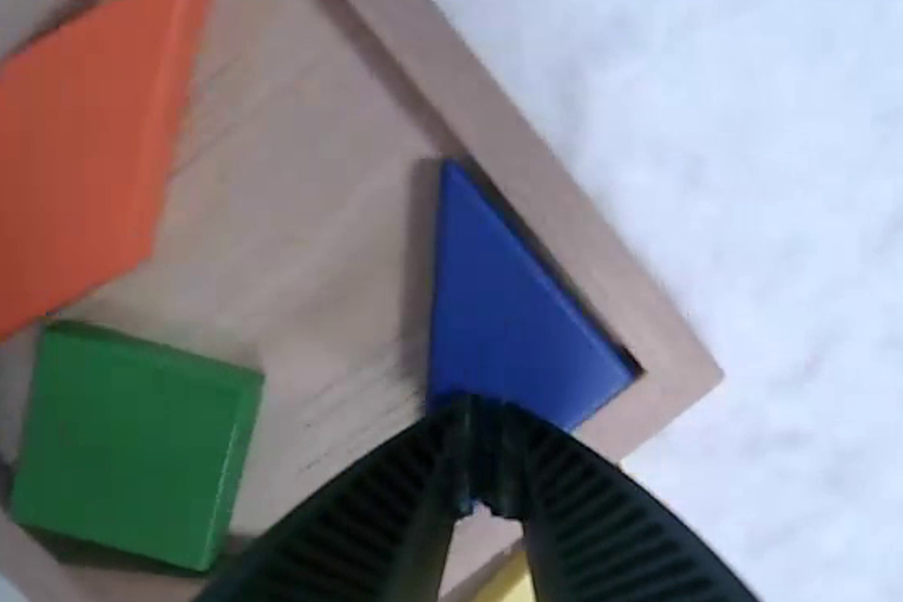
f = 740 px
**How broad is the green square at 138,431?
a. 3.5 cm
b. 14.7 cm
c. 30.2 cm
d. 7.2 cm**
a

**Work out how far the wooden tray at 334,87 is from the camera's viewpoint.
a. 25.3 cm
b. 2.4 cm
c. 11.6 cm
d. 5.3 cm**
c

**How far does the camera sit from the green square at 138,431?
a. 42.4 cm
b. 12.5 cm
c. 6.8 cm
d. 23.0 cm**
b

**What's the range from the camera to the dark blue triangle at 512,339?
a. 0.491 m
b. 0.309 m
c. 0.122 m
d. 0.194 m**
c

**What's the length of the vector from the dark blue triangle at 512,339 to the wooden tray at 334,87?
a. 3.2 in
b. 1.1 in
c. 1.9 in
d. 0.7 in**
c

